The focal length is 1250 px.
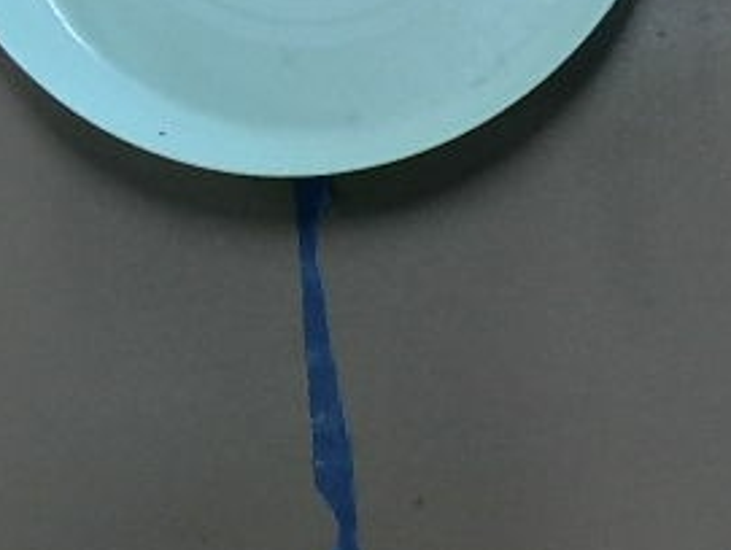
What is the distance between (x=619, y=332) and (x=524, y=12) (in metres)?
0.08

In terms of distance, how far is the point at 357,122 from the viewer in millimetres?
313

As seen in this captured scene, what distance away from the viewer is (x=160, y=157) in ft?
1.07

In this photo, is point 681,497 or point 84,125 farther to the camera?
point 84,125

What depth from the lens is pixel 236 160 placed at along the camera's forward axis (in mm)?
308

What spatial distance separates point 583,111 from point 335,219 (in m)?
0.07

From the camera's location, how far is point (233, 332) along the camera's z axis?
320 millimetres

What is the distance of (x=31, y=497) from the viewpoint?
325 mm

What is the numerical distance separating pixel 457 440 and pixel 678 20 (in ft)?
0.39

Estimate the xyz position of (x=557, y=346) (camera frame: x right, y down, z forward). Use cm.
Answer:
(4.7, 1.8, 30.5)

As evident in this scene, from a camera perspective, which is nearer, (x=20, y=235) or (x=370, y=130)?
(x=370, y=130)

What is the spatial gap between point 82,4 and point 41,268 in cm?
6.8

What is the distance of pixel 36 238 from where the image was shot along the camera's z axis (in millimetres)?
331

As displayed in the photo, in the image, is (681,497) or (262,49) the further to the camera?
(262,49)

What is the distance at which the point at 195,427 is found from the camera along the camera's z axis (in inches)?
12.56

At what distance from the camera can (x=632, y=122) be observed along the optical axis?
0.31 meters

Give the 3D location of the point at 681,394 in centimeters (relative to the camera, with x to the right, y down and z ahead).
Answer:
(7.7, 2.9, 29.9)

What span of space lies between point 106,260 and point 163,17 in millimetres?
63

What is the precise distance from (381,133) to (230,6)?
0.05m

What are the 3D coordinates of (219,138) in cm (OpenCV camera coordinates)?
(-3.5, -3.3, 31.3)

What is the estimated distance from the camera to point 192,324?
0.32 metres
